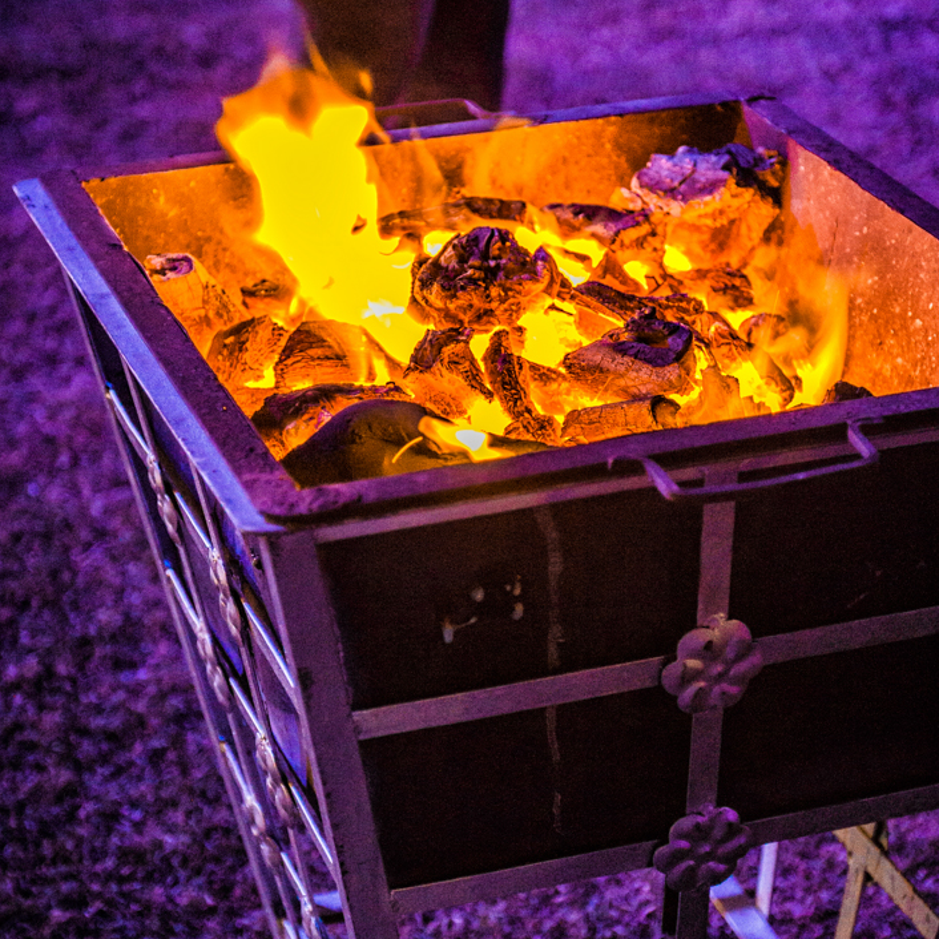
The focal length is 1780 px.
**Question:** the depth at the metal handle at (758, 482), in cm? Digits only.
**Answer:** 99.7

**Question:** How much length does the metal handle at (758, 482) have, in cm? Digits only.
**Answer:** 15.0

